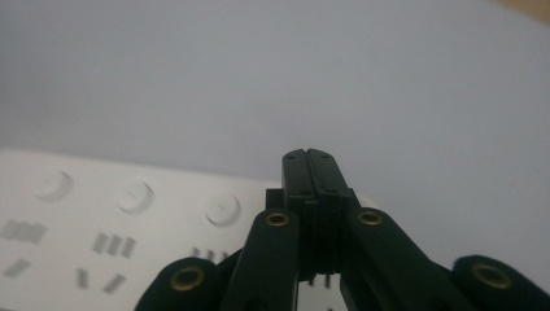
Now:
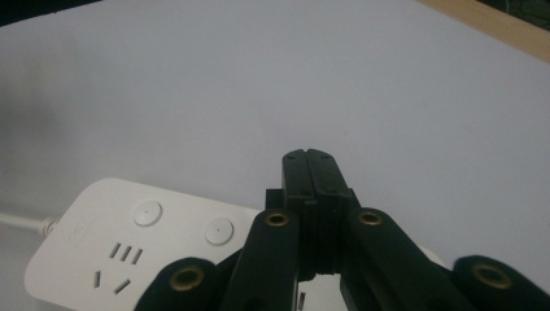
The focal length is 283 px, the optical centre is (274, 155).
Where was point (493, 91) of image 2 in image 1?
[444, 39]
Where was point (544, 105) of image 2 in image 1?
[493, 51]
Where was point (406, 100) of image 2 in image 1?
[356, 53]
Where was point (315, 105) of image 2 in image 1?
[260, 65]
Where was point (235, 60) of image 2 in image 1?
[174, 23]
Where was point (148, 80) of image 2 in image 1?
[76, 50]
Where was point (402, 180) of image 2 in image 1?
[349, 135]
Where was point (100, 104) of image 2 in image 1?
[19, 78]
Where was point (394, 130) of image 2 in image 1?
[343, 84]
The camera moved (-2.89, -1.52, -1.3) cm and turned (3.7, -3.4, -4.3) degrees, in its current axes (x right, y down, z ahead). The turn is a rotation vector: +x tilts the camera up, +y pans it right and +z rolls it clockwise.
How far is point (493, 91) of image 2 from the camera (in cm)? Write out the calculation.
In image 1: (444, 39)
Lens distortion: small
With the camera's turn undone = (444, 39) rotated by (-3.7, 3.4, 4.3) degrees = (471, 70)
Parallax in x = 471 - 493 = -22 px
Pixels from centre = 471 - 274 = 197 px
Depth = (focal length * move right - pixels from centre * move ahead) / parallax = (283 * (-2.89) - 197 * (-1.3)) / (-22) = (-817.87 - (-256.1)) / (-22) = -561.77 / (-22) = 25.5 cm
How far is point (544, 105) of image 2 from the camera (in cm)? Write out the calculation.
In image 1: (493, 51)
Lens distortion: small
With the camera's turn undone = (493, 51) rotated by (-3.7, 3.4, 4.3) degrees = (523, 84)
Parallax in x = 523 - 544 = -21 px
Pixels from centre = 523 - 274 = 249 px
Depth = (focal length * move right - pixels from centre * move ahead) / parallax = (283 * (-2.89) - 249 * (-1.3)) / (-21) = (-817.87 - (-323.7)) / (-21) = -494.17 / (-21) = 23.5 cm
